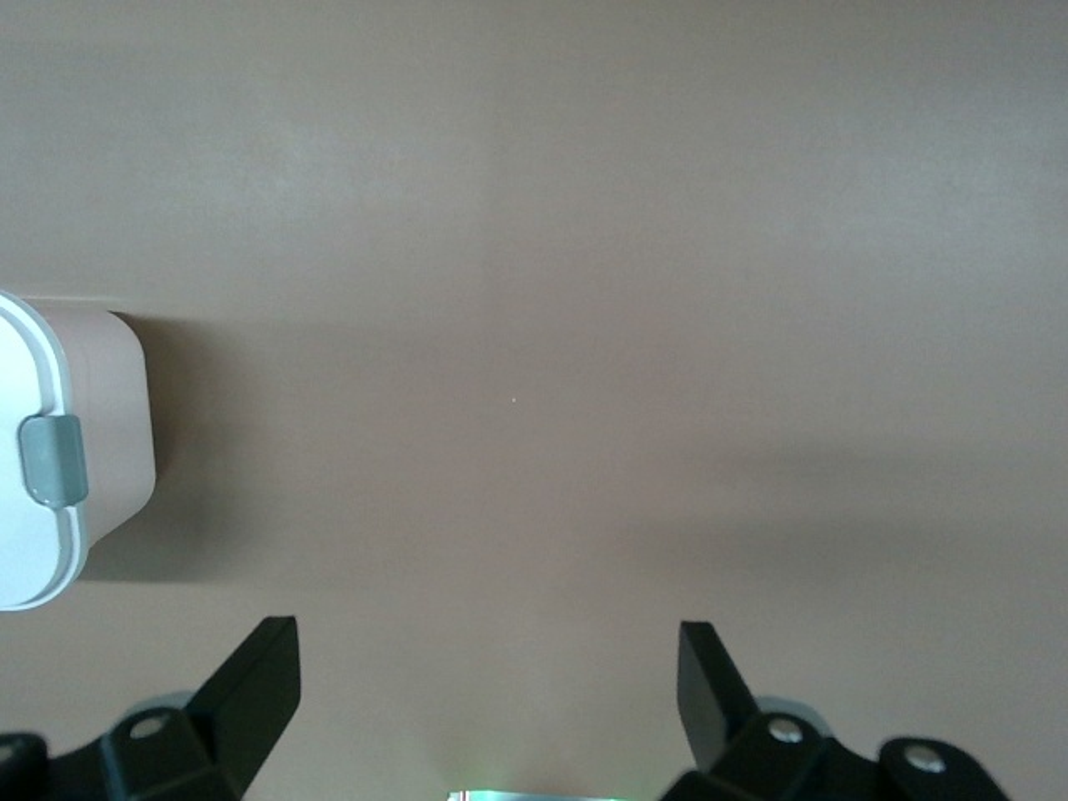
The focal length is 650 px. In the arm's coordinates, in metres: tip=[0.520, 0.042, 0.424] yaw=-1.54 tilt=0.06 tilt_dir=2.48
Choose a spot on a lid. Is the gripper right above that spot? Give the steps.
Lid: pixel (42, 454)
Spot straight below the gripper: (539, 393)
Error right in the picture ≈ -0.331 m
Error up in the picture ≈ -0.015 m
Picture right, in the arm's axes = (cos(yaw), sin(yaw)) = (cos(-1.54), sin(-1.54)) = (0.031, -1.000)
Picture up, in the arm's axes = (-sin(yaw), cos(yaw)) = (1.000, 0.031)
Move = error right × picture right + error up × picture up = -0.331 × (0.031, -1.000) + (-0.015) × (1.000, 0.031) = (-0.025, 0.331) m
New position = tip + move = (0.520, 0.042) + (-0.025, 0.331) = (0.495, 0.373) m
Distance to move = √((-0.025)² + 0.331²) = 0.332 m
Lined up (within 0.02 m)? 0.332 ≥ 0.02, so no
